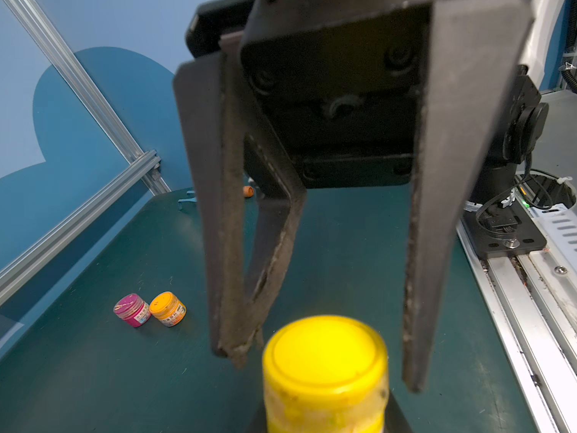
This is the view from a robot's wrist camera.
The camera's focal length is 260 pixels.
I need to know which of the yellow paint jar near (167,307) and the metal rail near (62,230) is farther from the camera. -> metal rail
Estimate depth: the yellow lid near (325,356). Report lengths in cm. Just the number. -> 6.7
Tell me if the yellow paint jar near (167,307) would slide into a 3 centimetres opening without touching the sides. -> No.
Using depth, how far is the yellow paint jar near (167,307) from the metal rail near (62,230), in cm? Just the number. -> 32.0
